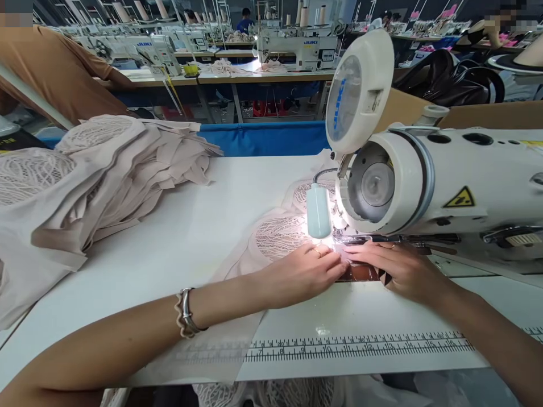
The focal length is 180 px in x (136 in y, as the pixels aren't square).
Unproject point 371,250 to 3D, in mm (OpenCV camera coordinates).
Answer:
(144, 91, 255)

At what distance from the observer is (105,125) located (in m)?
0.309

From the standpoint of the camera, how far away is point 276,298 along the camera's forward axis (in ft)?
0.684

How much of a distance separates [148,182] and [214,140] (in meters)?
0.446

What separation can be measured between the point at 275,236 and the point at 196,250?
141mm

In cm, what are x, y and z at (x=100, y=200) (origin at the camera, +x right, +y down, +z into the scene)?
(-25.3, -0.5, 26.9)

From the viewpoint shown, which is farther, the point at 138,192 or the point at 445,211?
the point at 138,192

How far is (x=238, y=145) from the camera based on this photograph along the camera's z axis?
2.377 feet

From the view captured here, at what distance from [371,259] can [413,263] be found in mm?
46

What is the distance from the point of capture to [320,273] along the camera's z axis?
225 mm

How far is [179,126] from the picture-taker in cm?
42.0

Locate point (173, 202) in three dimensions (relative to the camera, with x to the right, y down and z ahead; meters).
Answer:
(-0.213, -0.004, 0.396)

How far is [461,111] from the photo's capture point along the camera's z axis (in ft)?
1.044

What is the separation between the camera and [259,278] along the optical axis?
0.223 meters

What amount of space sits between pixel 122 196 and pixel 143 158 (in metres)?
0.097

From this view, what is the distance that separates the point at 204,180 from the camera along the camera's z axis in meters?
0.426

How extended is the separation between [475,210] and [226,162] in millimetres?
468

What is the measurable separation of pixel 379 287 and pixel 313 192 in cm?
22.3

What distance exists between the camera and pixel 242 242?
1.053ft

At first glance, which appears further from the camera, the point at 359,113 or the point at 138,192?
the point at 138,192
